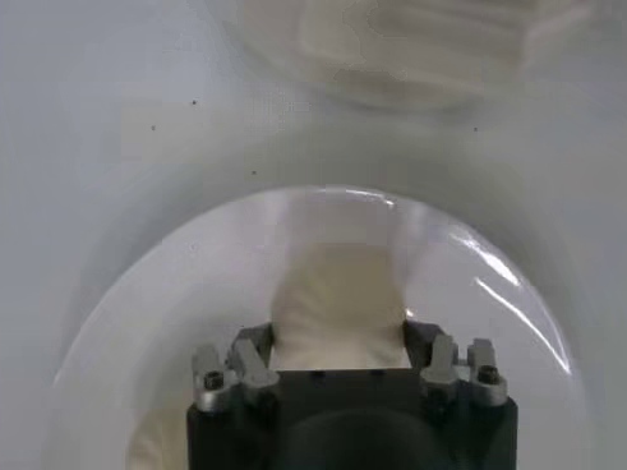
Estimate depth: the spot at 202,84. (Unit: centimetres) 28.0
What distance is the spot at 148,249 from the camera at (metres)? 0.267
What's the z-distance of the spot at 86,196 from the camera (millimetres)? 269
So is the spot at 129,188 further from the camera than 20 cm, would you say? yes
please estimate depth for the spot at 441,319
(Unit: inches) 10.4
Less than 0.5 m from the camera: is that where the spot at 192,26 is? yes
